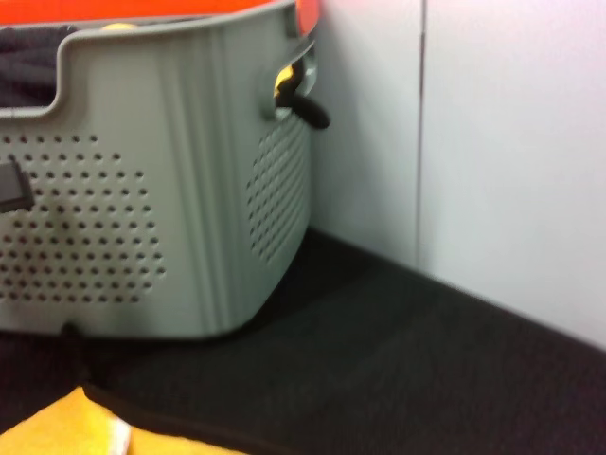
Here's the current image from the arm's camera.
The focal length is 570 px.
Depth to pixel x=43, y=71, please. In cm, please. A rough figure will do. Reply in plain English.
It's roughly 29 cm from the lens.
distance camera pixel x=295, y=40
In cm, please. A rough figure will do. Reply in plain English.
Its depth is about 38 cm.
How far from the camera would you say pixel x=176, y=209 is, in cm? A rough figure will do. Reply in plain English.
32 cm from the camera.
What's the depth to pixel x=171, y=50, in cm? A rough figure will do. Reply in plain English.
Roughly 27 cm.
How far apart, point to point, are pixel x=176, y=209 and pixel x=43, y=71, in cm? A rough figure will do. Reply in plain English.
10 cm
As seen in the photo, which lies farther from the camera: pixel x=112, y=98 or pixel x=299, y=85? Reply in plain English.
My answer is pixel x=299, y=85.
